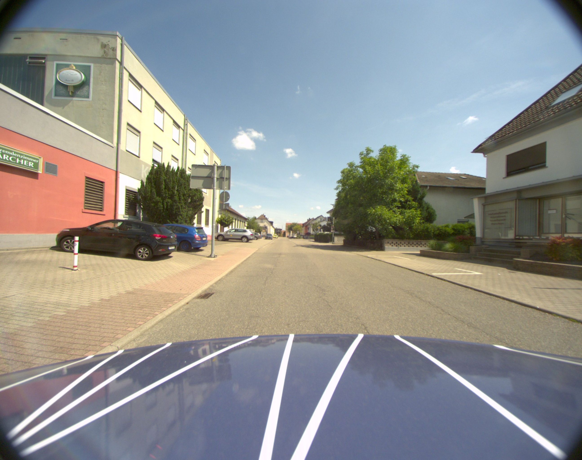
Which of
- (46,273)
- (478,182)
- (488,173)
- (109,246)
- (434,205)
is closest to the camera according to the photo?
(46,273)

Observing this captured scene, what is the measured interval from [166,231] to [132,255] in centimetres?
153

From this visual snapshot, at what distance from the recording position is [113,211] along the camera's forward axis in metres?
11.0

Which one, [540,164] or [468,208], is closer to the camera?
[540,164]

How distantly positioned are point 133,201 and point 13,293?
943 centimetres

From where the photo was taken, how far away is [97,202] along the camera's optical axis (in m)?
10.2

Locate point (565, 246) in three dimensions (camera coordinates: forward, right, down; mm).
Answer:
(6881, 9194, 481)

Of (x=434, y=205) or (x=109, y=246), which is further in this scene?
(x=434, y=205)

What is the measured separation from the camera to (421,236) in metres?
17.5

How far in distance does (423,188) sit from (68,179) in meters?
25.8

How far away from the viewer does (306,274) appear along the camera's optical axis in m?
8.00

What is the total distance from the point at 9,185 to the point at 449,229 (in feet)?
83.1

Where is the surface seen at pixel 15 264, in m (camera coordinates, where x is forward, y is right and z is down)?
(5.89, -7.97, 0.93)

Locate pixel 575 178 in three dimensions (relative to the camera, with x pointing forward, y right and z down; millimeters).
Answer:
(9787, 13555, -2588)

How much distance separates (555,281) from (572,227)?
21.8ft

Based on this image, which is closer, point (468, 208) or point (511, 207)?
point (511, 207)

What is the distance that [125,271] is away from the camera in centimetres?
670

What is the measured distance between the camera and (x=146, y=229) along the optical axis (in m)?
7.93

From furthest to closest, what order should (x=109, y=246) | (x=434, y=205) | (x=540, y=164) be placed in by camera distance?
(x=434, y=205), (x=540, y=164), (x=109, y=246)

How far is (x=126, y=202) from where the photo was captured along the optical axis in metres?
12.1

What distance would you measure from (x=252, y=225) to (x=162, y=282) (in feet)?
183

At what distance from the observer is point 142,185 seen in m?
12.0

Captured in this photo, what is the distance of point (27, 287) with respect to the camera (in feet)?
15.0
